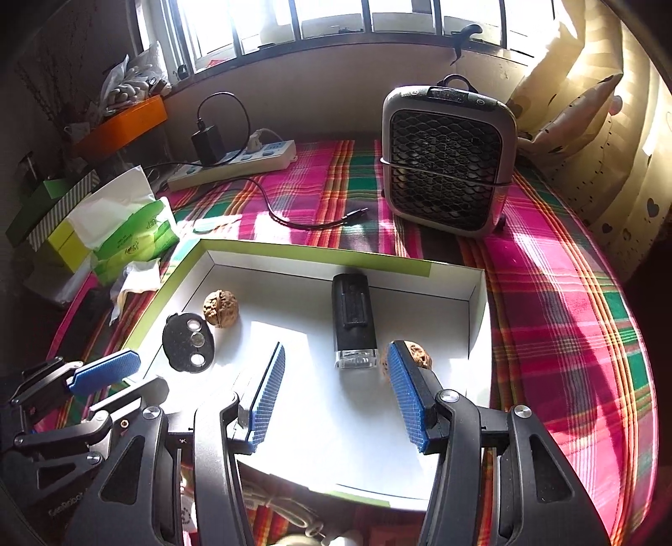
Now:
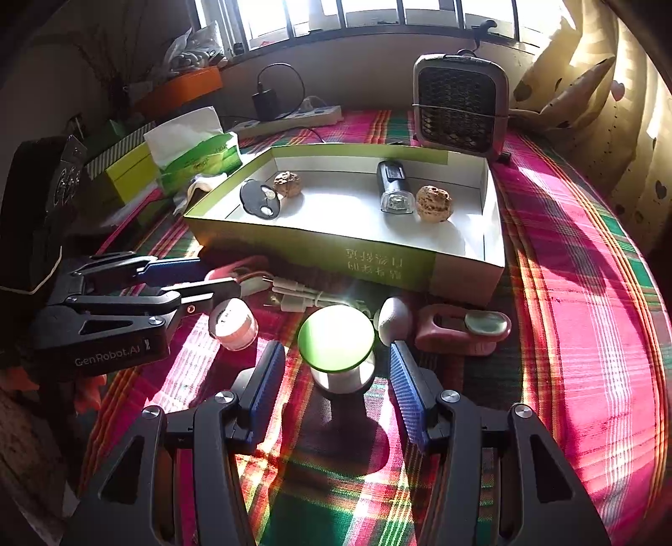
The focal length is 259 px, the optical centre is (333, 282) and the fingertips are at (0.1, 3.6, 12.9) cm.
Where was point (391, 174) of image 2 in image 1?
[349, 314]
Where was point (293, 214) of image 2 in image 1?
[231, 361]
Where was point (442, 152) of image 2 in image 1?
[423, 262]
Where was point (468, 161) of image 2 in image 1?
[457, 274]
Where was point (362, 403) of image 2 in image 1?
out of view
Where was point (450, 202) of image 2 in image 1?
[429, 358]
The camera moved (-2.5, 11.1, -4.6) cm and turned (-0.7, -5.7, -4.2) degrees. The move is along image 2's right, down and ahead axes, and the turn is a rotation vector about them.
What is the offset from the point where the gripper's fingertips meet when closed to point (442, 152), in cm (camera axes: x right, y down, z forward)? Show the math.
In image 1: (423, 262)
Lens distortion: too large to triangulate
Estimated depth ≈ 20.4 cm
Right of the camera ≈ 10.1 cm
Down from the camera ≈ -12.1 cm
From the fingertips = (right, down, depth) - fingertips = (10.1, -12.1, 20.4) - (0.1, 3.6, 12.9) = (10.0, -15.7, 7.5) cm
Would closing now pinch that exact spot? no
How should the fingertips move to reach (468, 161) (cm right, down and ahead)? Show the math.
In image 1: (457, 274)
Lens distortion: too large to triangulate
Estimated depth ≈ 19.8 cm
Right of the camera ≈ 12.5 cm
Down from the camera ≈ -11.2 cm
From the fingertips = (right, down, depth) - fingertips = (12.5, -11.2, 19.8) - (0.1, 3.6, 12.9) = (12.4, -14.8, 6.9) cm
Would closing now pinch that exact spot? no
